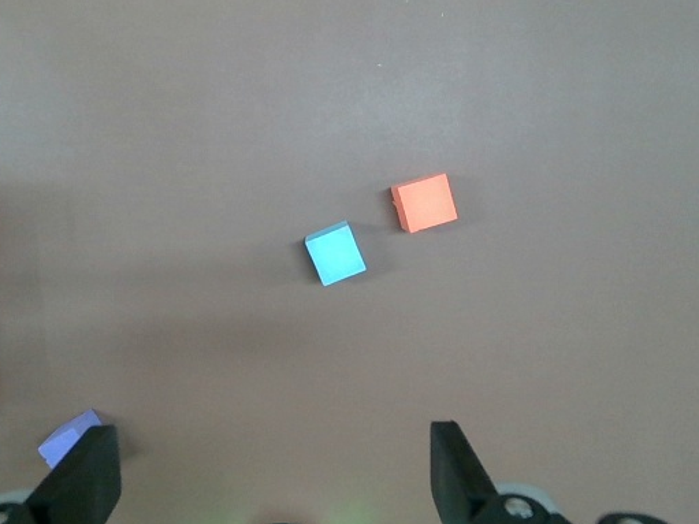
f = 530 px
the blue block located at (333, 249) span across (centimeters) ... 5.6
range to the blue block located at (333, 249) (centimeters) ... 66.2
